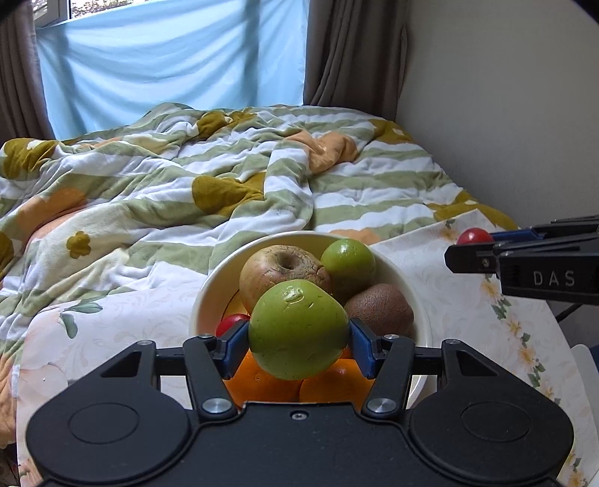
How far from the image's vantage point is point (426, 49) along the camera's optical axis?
0.81m

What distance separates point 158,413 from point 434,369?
9.2cm

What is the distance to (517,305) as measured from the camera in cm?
27.0

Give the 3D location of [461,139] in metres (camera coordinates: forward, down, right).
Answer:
(0.831, -0.451, 0.592)

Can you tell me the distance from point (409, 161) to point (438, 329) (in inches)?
27.07

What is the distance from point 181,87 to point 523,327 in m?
1.43

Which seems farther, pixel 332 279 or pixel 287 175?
pixel 287 175

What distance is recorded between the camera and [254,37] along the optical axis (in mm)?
956

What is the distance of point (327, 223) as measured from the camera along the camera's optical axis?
59.9 cm

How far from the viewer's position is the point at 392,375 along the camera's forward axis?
0.245 ft

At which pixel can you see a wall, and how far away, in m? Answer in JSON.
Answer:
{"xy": [505, 93], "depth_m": 0.570}

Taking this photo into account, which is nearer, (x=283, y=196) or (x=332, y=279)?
(x=332, y=279)

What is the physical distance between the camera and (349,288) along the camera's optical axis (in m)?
0.23

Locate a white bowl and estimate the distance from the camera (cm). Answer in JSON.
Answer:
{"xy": [210, 288], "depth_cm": 22.5}

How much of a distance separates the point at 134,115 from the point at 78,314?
1231 mm

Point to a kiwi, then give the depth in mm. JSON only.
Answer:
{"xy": [380, 306], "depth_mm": 212}

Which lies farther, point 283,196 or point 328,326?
point 283,196

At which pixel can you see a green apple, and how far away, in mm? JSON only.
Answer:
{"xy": [297, 330], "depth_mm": 122}

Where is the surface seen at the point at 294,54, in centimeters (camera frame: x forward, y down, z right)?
(108.0, -99.9, -2.6)

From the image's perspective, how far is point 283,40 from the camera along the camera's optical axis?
1.00 meters

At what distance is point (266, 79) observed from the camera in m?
1.14

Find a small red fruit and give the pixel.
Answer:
(230, 321)

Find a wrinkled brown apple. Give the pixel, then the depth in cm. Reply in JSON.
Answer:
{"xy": [281, 268], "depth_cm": 20.3}
